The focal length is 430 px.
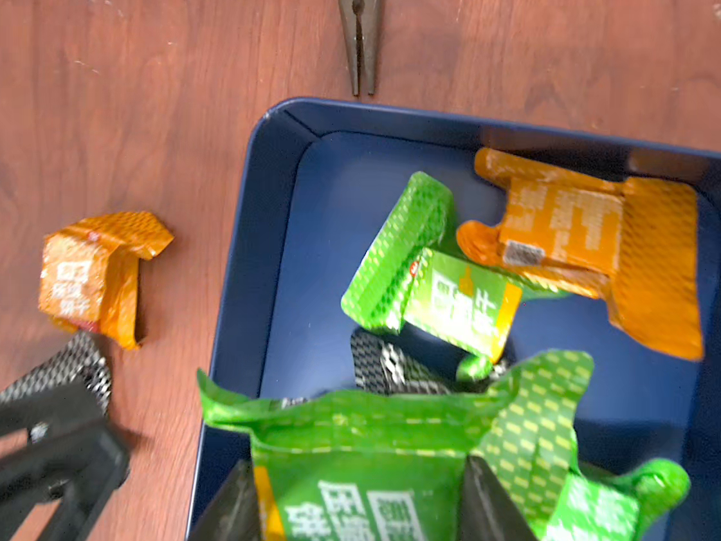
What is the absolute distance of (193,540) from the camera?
75 millimetres

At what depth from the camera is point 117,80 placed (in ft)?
0.75

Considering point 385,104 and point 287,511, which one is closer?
point 287,511

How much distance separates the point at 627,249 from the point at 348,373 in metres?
0.13

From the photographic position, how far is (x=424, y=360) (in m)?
0.20

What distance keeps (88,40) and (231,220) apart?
12.6 cm

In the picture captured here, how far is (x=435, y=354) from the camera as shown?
20.1 cm

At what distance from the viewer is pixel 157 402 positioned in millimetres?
232

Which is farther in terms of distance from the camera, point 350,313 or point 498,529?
point 350,313

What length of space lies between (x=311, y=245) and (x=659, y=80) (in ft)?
0.55

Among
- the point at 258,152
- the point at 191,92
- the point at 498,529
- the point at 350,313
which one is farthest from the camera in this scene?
the point at 191,92

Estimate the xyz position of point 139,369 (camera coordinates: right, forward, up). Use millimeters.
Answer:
(-116, 233, -48)

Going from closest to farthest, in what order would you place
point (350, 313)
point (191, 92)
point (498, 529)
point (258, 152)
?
point (498, 529), point (258, 152), point (350, 313), point (191, 92)

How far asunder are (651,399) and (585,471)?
41 millimetres

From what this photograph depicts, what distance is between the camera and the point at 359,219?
0.21 metres

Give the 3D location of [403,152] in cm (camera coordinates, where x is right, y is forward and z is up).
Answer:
(2.0, 20.2, 5.3)

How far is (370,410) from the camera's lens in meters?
0.09

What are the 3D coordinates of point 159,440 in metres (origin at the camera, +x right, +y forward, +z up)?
(-0.105, 0.233, -0.082)

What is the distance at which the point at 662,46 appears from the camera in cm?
18.0

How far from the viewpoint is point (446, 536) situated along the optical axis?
3.47 inches

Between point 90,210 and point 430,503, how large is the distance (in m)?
0.23

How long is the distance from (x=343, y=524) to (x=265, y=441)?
22mm

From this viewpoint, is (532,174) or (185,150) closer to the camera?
(532,174)
